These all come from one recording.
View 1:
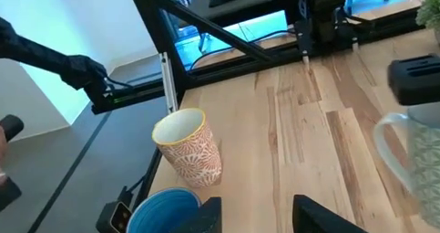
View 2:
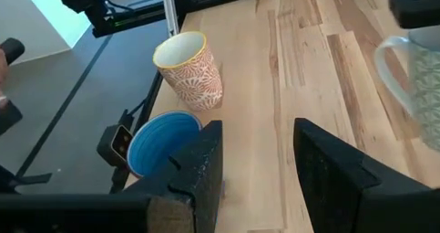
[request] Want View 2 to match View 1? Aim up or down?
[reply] Up
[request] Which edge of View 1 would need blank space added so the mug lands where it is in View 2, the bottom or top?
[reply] Bottom
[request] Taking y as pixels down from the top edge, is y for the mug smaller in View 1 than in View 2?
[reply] No
